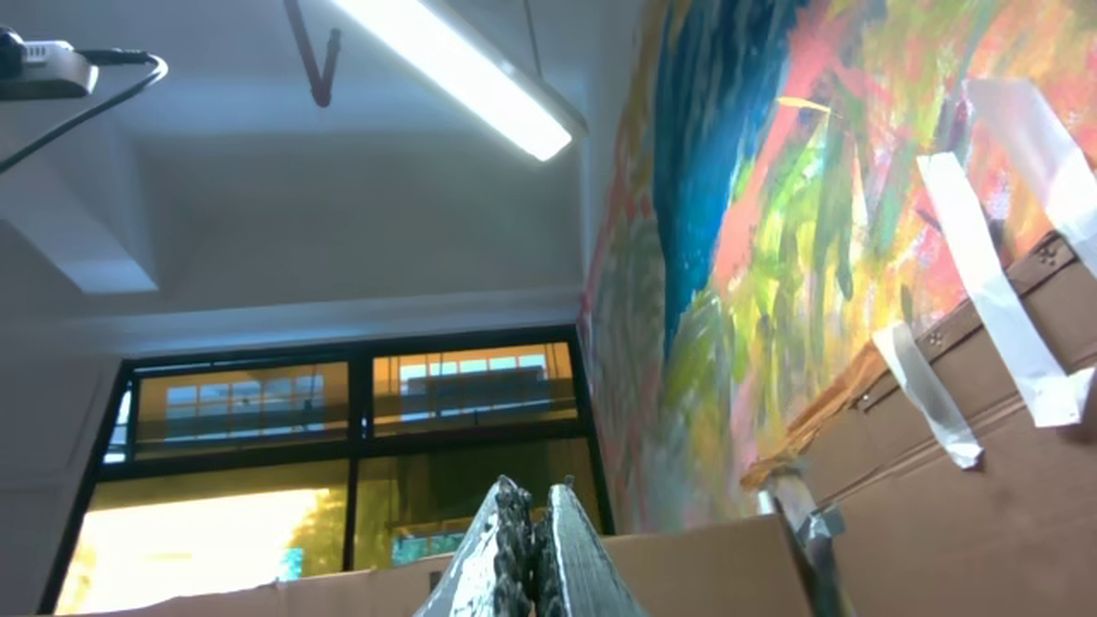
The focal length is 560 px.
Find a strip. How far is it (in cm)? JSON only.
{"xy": [1053, 393], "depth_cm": 50.6}
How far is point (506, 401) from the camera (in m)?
3.461
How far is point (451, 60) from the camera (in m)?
1.445
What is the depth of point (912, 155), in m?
0.670
